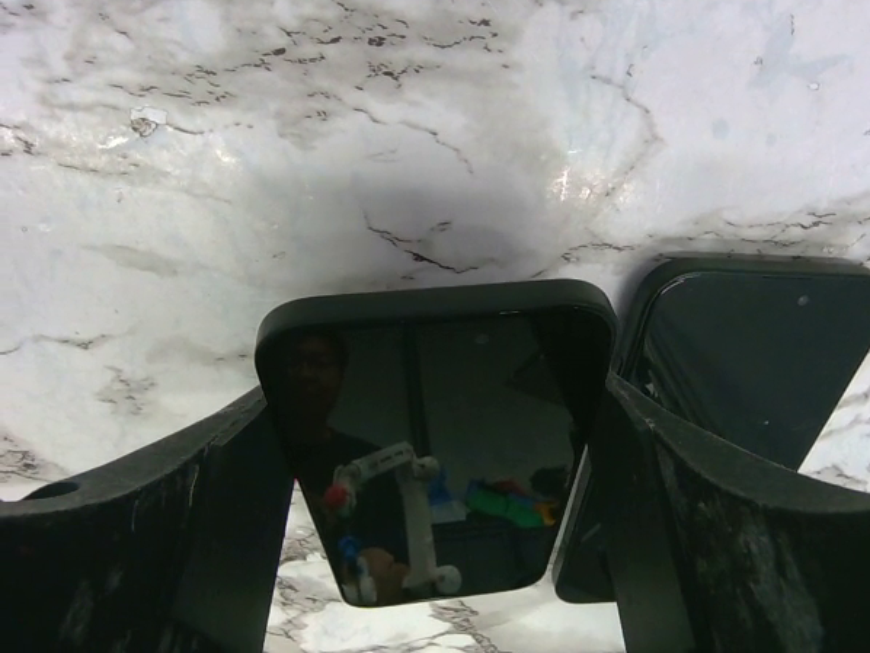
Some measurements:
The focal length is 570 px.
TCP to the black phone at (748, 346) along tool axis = 11 mm
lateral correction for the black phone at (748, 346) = Right
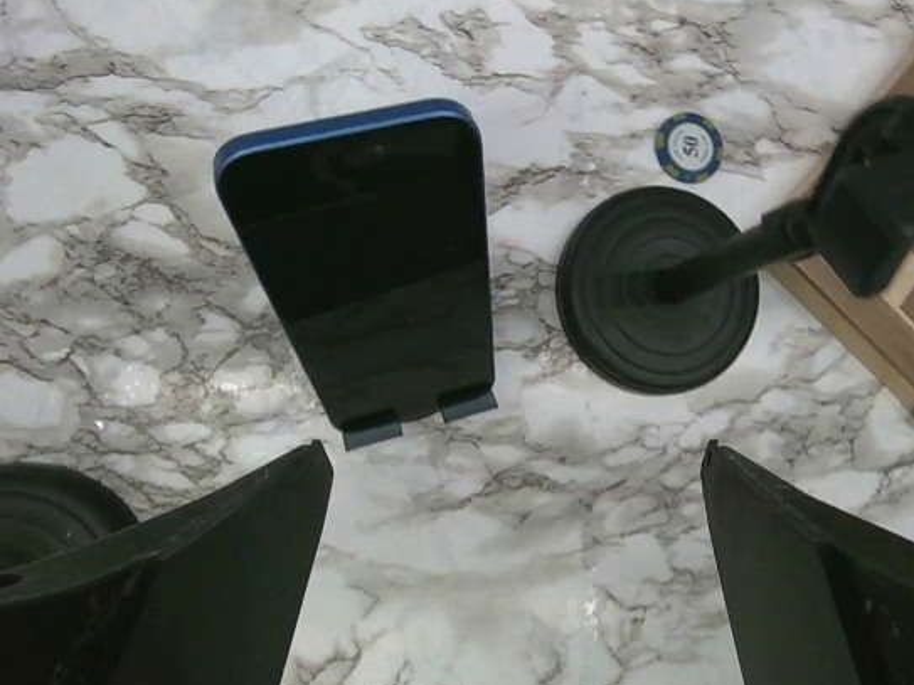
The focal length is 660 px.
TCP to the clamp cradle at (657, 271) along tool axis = 182 mm
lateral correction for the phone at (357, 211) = Left
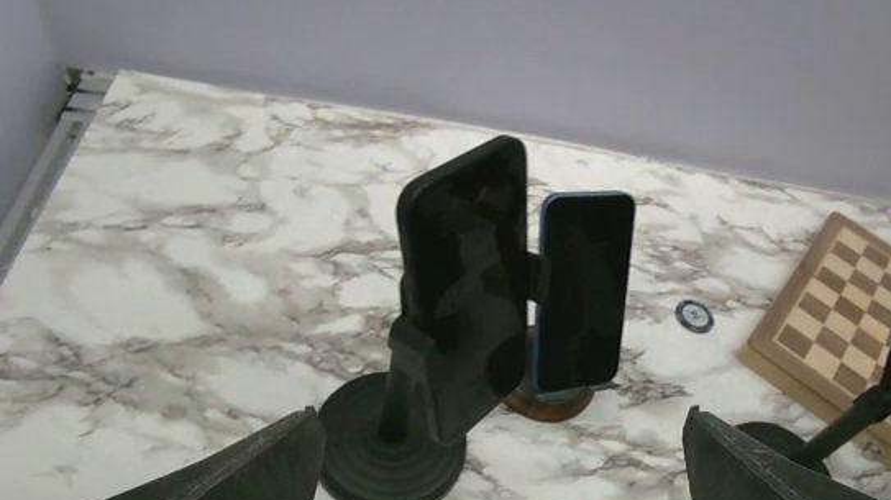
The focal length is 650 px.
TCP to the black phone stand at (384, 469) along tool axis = 139 mm
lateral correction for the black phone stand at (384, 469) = Left
